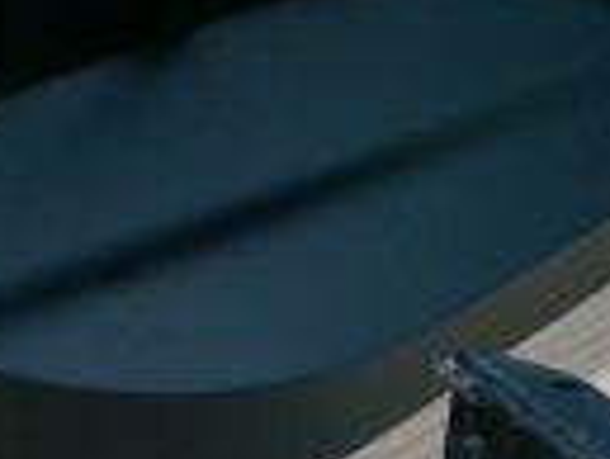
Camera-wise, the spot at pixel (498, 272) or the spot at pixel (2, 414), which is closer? the spot at pixel (2, 414)
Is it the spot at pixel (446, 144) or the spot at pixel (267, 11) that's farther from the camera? the spot at pixel (267, 11)
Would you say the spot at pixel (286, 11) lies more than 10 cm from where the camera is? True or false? true
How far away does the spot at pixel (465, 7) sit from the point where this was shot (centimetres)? 36.0 cm
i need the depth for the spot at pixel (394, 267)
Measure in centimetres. 24.8 cm
